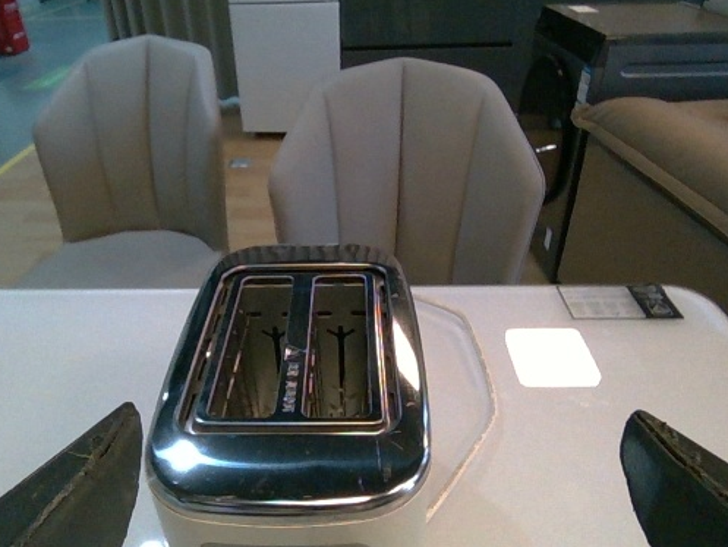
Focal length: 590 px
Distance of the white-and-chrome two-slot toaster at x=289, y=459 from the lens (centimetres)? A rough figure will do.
28
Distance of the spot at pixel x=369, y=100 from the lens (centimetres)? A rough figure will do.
105
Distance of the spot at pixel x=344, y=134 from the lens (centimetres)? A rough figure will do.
107
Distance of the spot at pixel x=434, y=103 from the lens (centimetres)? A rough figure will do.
105
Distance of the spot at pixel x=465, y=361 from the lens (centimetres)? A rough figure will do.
64
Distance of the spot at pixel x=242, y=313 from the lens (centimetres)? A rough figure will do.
40
